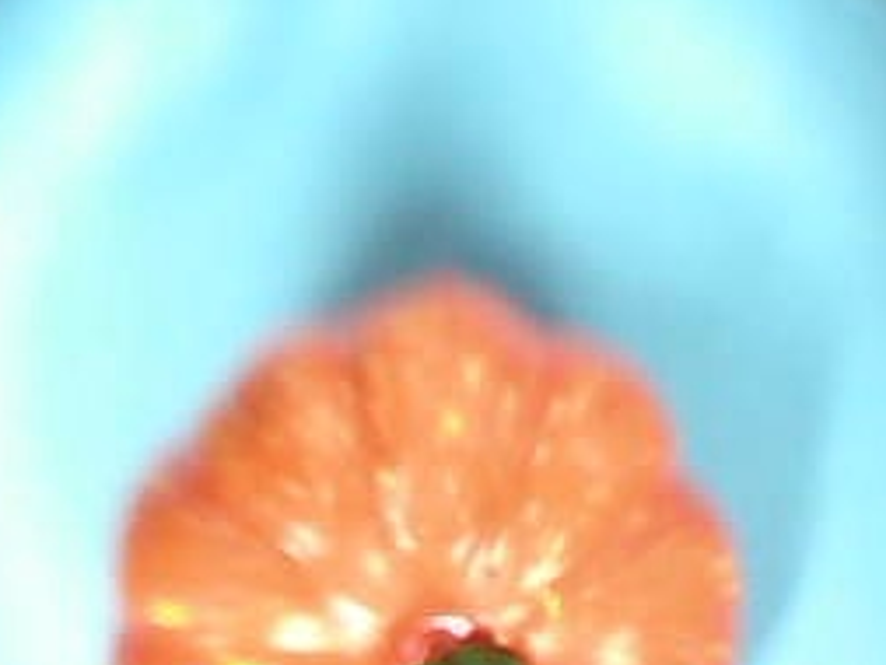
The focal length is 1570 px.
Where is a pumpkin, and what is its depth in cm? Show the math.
Location: (435, 596)
Edges: (121, 577), (739, 632)
Size in the image = √((739 - 121)² + (632 - 577)²) = 620 px
Actual size ≈ 7.0 cm
Depth = focal length · actual size / size in the image = 1570 · 7.0 / 620 = 17.7 cm
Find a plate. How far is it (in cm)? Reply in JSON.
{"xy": [866, 229], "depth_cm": 22.9}
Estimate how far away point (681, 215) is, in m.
0.233
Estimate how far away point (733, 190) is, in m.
0.232
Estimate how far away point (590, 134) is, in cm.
23.4
